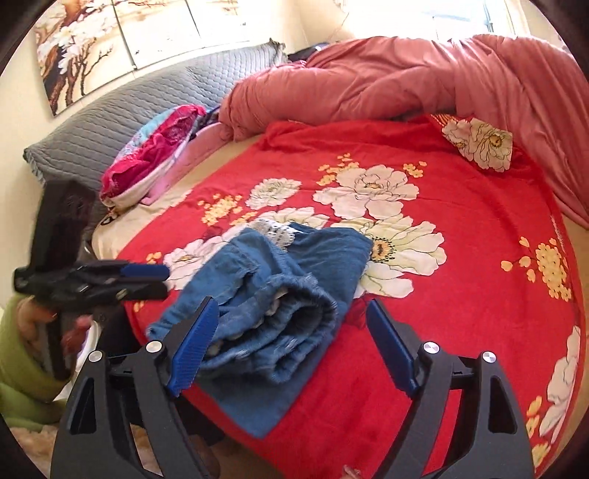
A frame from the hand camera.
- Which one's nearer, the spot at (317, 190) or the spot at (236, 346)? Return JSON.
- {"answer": "spot at (236, 346)"}
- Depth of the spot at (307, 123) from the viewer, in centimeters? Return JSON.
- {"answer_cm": 61.9}
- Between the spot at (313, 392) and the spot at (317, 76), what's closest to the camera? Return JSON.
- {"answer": "spot at (313, 392)"}
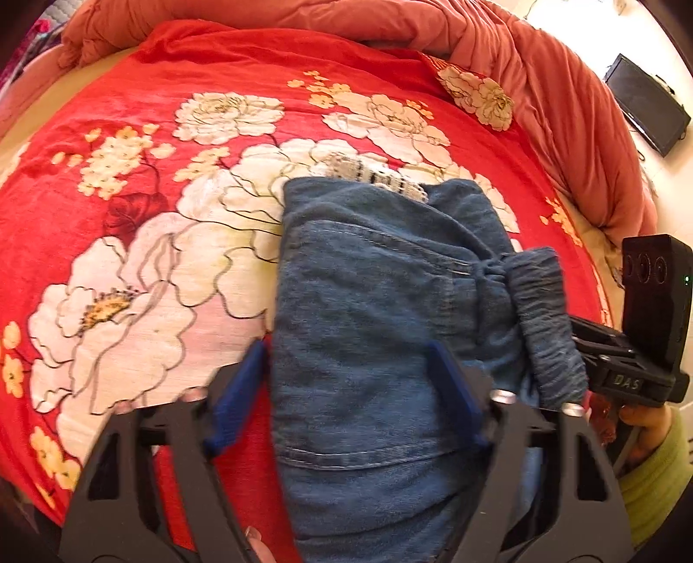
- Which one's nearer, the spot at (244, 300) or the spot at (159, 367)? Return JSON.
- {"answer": "spot at (159, 367)"}
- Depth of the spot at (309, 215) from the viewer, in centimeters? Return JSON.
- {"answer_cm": 11.8}
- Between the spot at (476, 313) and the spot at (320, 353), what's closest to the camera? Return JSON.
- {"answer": "spot at (320, 353)"}
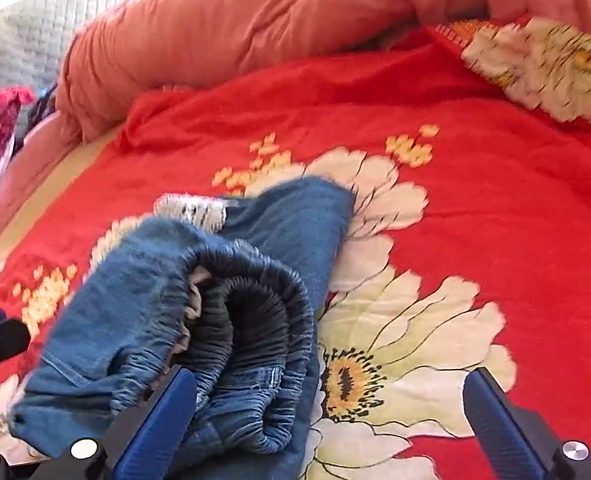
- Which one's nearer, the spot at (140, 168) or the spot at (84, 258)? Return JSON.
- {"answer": "spot at (84, 258)"}
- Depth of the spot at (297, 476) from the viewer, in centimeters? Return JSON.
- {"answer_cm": 13.8}
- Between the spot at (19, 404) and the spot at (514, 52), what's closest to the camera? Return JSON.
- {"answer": "spot at (19, 404)"}
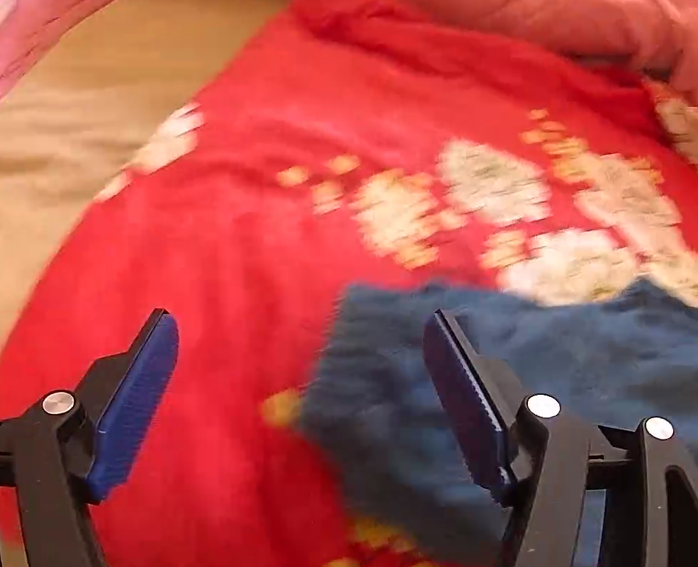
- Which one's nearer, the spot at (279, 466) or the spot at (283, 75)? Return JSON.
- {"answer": "spot at (279, 466)"}
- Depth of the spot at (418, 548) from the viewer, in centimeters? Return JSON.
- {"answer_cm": 18.4}
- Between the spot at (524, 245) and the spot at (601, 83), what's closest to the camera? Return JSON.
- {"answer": "spot at (524, 245)"}
